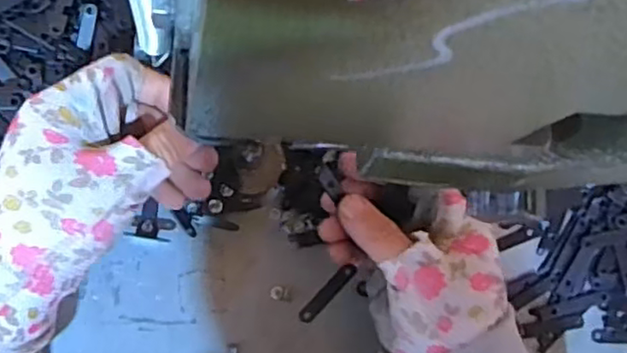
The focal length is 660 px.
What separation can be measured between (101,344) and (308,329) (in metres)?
0.120

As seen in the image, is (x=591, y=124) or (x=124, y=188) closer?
(x=591, y=124)

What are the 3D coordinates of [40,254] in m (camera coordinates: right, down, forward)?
(-0.117, 0.033, 0.278)

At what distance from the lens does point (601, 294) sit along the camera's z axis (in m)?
0.432

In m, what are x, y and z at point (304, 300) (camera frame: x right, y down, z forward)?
(-0.006, 0.074, 0.396)

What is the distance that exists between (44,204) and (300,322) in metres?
0.175

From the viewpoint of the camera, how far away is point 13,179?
27.9 cm

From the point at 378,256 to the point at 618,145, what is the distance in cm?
16.5

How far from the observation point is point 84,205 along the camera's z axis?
28.1 cm

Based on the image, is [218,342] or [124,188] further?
[218,342]

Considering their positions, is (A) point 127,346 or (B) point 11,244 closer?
(B) point 11,244

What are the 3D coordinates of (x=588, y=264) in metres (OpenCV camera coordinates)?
(0.178, 0.057, 0.434)

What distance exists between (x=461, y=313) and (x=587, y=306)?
0.160 metres

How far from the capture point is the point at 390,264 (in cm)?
32.4

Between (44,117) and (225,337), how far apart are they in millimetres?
165

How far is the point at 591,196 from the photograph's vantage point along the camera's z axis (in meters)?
0.444

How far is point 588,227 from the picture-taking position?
17.19 inches

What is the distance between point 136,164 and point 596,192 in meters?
0.307

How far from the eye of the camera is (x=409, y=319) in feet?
1.032

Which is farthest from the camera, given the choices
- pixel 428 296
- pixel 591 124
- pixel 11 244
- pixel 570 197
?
pixel 570 197

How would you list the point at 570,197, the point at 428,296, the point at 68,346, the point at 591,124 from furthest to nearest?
the point at 570,197
the point at 68,346
the point at 428,296
the point at 591,124

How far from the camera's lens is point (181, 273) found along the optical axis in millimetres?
381

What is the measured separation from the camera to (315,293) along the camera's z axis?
0.398m
